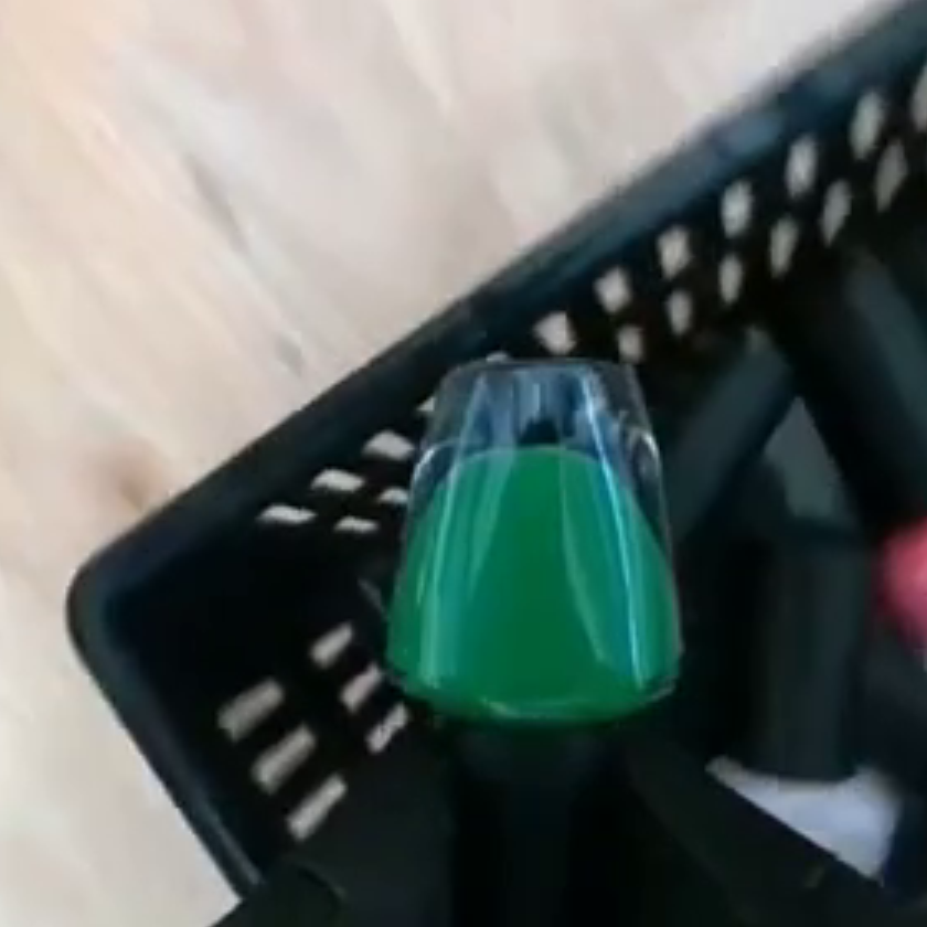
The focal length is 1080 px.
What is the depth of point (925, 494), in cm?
12.5
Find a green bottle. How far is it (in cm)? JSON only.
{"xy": [534, 597], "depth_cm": 8.7}
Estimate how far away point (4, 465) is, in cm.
16.4
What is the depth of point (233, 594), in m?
0.118
